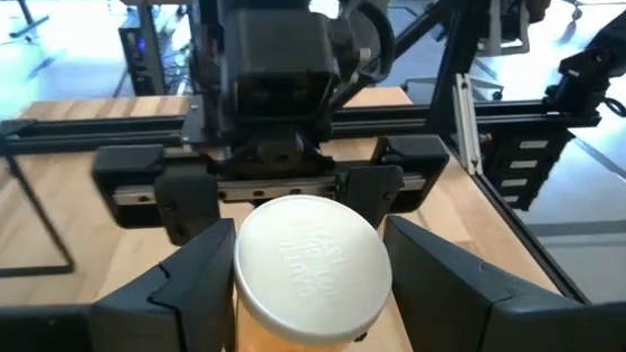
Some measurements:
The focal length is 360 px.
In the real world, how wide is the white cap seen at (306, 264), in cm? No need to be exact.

About 4 cm.

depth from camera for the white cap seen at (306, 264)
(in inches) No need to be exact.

About 4 in.

